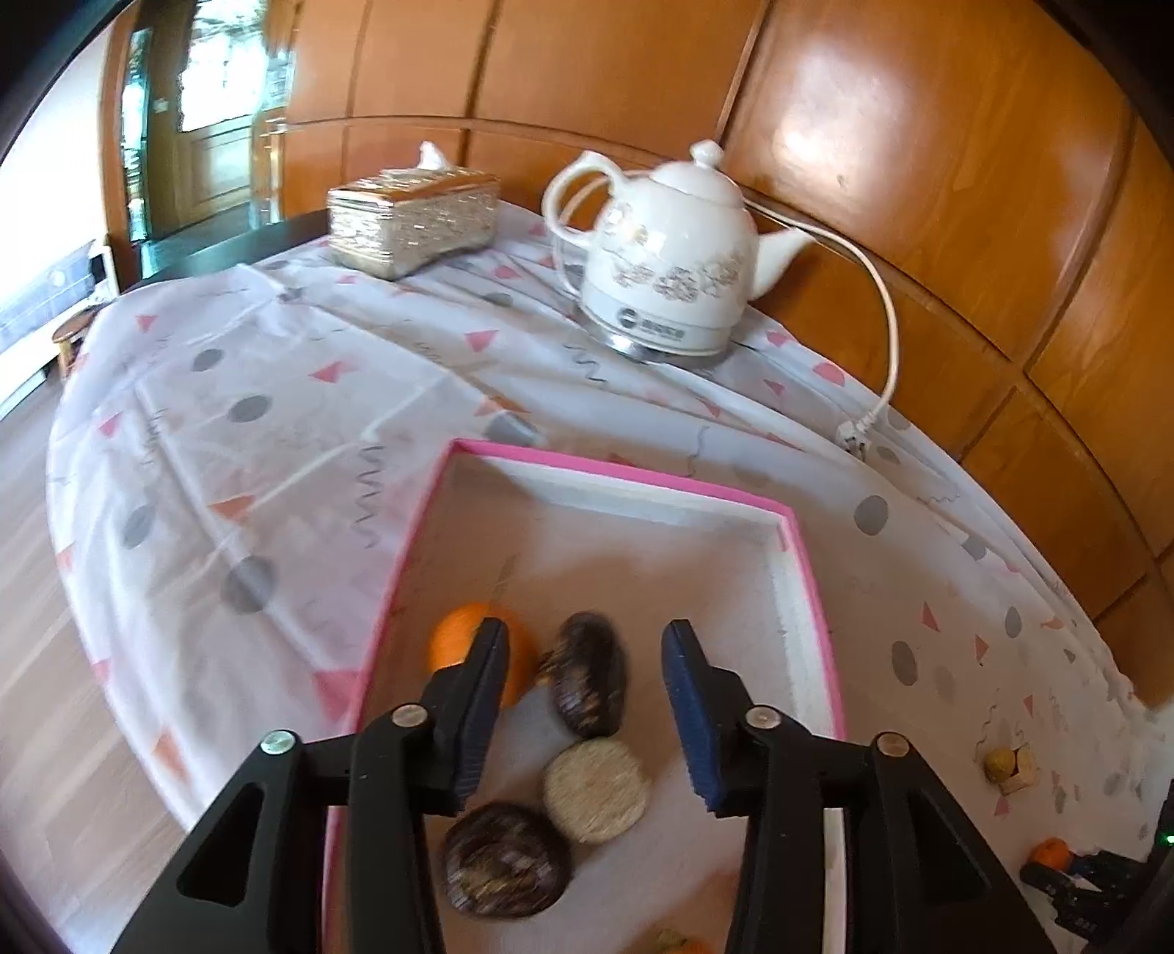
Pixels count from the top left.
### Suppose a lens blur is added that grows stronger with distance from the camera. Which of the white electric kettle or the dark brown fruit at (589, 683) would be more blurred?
the white electric kettle

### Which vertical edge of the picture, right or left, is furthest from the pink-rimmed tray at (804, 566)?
left

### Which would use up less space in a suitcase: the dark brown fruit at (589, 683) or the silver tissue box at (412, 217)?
the dark brown fruit

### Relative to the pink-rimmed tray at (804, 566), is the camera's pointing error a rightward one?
no

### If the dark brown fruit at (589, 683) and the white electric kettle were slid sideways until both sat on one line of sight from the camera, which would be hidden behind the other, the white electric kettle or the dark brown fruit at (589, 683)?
the white electric kettle

